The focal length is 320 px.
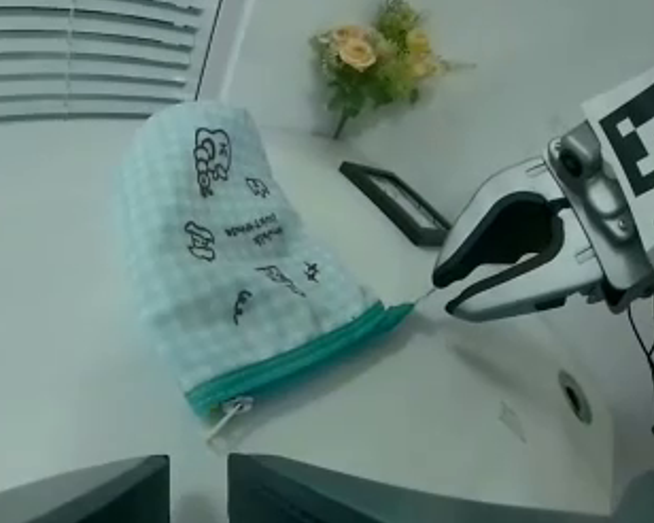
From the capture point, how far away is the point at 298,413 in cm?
15.3

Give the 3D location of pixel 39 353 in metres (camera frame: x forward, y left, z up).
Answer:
(0.100, 0.126, -0.041)

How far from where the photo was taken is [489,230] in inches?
9.20

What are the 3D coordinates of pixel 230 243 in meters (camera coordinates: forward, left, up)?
(0.178, 0.054, 0.011)

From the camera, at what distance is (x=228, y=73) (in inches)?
14.73

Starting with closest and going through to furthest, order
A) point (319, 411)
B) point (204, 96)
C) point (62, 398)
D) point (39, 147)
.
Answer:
point (62, 398) < point (319, 411) < point (39, 147) < point (204, 96)

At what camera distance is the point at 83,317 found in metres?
0.125

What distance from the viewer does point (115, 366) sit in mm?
119

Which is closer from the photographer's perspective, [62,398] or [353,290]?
[62,398]

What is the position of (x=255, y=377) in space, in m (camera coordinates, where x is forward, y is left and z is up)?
(0.138, 0.030, -0.053)

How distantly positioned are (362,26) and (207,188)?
0.444 m

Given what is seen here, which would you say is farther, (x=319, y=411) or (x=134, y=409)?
(x=319, y=411)

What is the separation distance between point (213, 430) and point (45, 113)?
15.13 inches

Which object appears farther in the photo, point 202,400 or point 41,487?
point 202,400

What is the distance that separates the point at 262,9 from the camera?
1.126 feet

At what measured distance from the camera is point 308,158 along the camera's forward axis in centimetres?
43.7

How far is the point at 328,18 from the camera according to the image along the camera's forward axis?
414mm

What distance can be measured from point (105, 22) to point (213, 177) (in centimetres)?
27.1

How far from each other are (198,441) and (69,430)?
0.056 metres

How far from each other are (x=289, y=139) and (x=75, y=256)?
0.380 metres

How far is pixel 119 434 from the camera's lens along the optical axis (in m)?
0.100

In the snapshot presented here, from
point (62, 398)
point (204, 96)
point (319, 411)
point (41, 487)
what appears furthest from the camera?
point (204, 96)

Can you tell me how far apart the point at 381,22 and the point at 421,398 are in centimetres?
51.6
